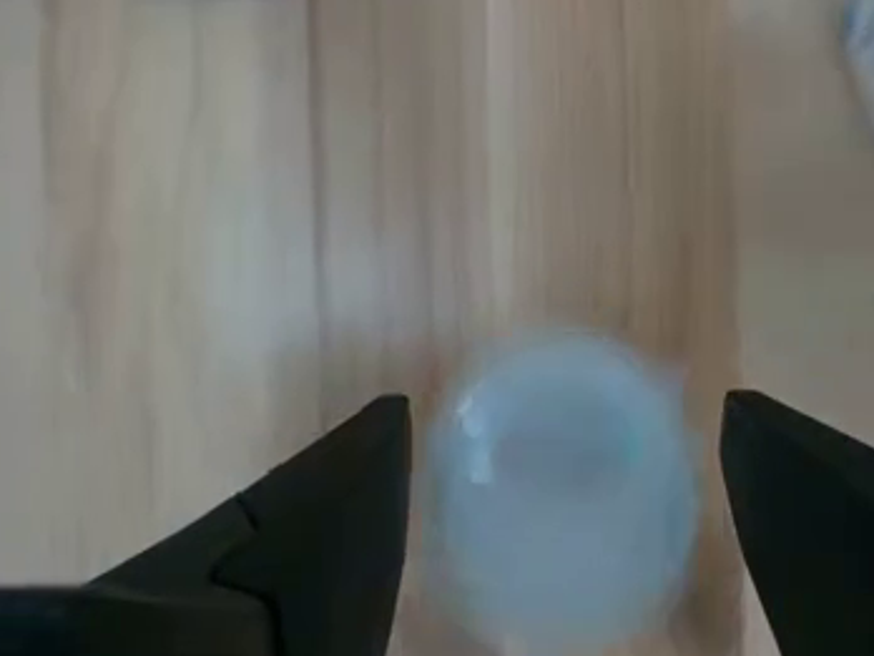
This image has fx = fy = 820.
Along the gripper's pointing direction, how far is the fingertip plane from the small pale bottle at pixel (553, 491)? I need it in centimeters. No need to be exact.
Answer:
Still 3 cm.
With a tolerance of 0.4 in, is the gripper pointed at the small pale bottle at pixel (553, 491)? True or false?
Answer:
False.
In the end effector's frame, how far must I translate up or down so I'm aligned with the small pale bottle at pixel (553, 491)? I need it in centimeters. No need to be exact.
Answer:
You'd move 3 cm down.
